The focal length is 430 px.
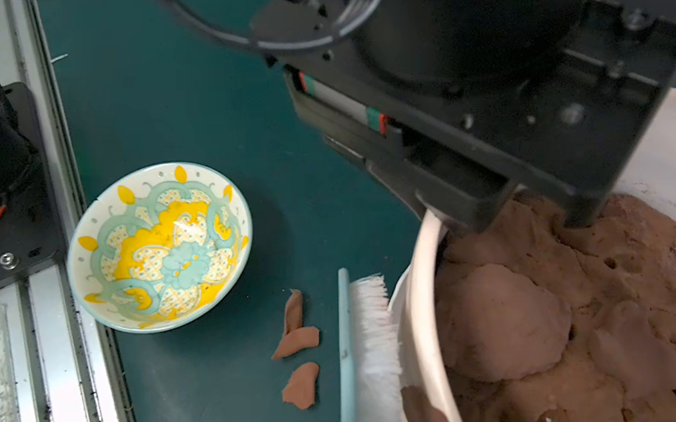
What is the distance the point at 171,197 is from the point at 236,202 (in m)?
0.065

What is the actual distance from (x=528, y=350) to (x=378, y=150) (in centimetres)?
11.5

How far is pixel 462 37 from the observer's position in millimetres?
100

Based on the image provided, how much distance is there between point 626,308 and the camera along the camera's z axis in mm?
204

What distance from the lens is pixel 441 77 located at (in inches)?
4.30

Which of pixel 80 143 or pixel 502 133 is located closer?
pixel 502 133

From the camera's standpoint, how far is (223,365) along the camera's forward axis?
0.320m

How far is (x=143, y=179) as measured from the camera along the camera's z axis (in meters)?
0.344

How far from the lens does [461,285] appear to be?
0.199 meters

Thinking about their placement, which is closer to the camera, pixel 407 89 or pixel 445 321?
pixel 407 89

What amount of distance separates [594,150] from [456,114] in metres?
0.033

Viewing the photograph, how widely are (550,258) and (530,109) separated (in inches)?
5.23

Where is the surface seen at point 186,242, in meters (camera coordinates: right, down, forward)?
(-0.126, 0.024, 0.361)

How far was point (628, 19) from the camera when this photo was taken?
0.111 m

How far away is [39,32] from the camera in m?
0.517

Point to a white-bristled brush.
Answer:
(370, 337)

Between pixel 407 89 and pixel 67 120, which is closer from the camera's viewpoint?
pixel 407 89

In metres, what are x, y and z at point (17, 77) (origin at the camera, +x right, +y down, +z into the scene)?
(-0.343, -0.133, 0.465)
